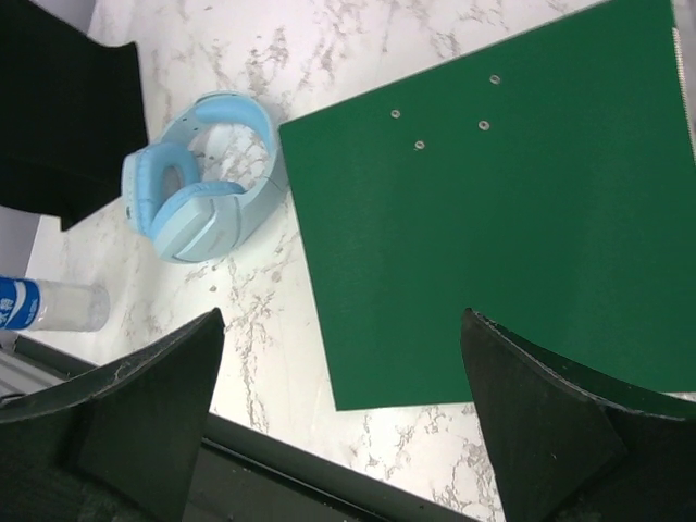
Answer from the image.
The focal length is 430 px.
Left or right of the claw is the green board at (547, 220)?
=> right
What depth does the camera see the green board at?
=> about 325 millimeters
